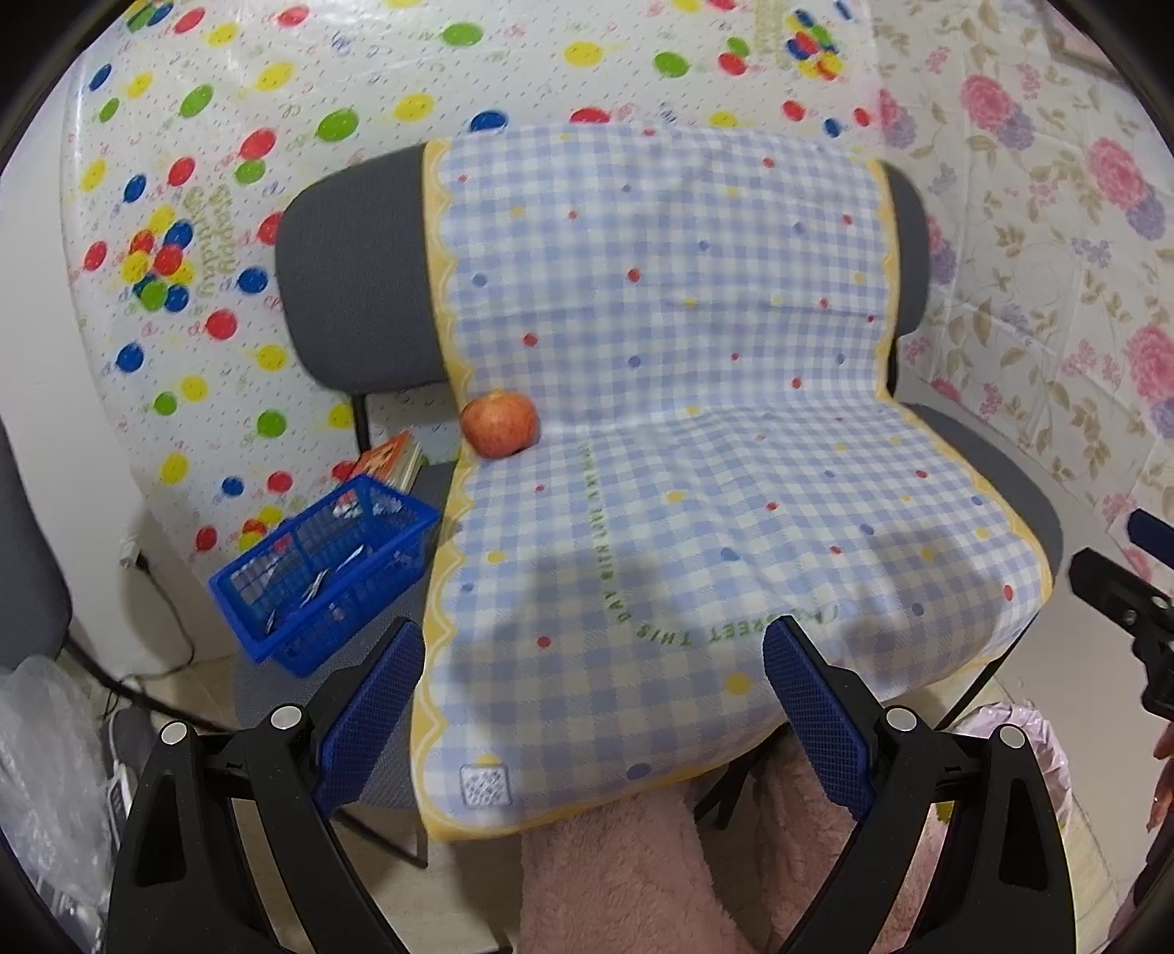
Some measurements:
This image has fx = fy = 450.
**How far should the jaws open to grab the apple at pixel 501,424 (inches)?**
~3.2 inches

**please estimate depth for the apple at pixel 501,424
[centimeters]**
~44.5 centimeters

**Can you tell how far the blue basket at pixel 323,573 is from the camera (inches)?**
~13.1 inches

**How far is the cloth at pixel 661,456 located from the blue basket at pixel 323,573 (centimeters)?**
~32.7 centimeters

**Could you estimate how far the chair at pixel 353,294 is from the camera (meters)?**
~0.398 meters

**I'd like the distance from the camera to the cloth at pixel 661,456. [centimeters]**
~43.1 centimeters

